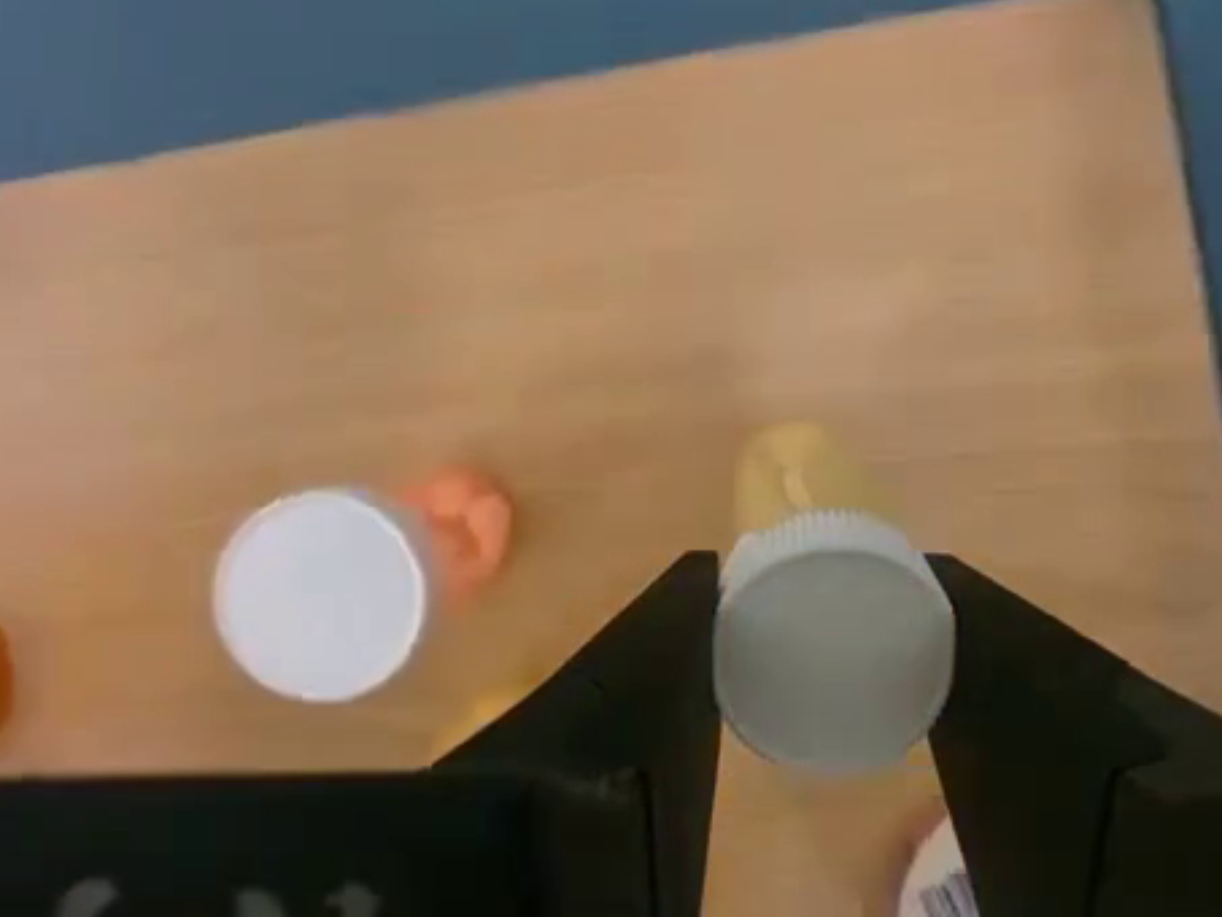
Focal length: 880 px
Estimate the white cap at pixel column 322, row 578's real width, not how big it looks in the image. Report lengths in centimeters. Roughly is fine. 3 cm.
